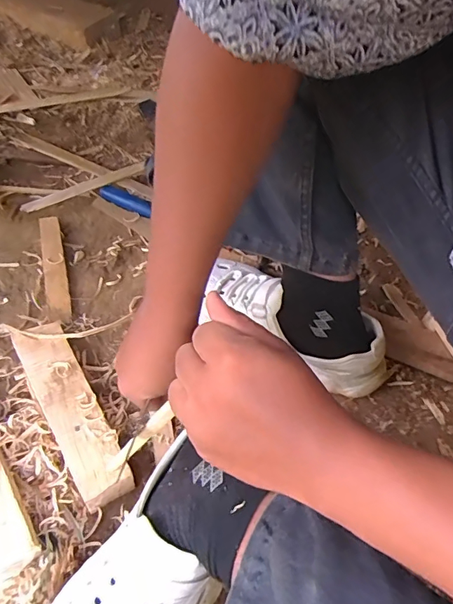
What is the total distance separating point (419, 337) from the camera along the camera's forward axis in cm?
58.3

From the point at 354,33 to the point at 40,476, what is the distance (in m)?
0.478

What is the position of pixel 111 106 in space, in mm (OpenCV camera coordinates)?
(-226, -383, 857)

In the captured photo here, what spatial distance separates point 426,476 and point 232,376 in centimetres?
11.3

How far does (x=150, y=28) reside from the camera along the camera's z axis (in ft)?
3.618

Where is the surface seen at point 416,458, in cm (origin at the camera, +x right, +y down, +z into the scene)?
(10.0, 8.2, 23.0)

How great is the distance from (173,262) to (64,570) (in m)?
0.310

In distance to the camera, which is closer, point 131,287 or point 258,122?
point 258,122

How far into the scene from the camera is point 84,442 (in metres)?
0.460

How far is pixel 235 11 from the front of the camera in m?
0.228

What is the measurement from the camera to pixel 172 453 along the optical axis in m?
0.402

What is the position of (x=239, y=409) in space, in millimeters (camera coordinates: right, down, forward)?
(8, 64, 262)

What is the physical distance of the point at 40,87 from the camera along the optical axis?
887 millimetres

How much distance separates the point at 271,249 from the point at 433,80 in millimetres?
208

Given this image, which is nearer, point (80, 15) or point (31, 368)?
point (31, 368)

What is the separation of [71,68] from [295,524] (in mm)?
995

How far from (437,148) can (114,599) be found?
420 millimetres

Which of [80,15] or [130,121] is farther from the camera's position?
[80,15]

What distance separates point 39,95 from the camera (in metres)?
0.856

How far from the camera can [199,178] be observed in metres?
0.289

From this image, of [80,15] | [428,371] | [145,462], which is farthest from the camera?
[80,15]

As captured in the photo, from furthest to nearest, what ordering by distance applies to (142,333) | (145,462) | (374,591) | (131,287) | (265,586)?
(131,287) → (145,462) → (142,333) → (265,586) → (374,591)

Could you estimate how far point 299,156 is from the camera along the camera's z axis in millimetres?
397
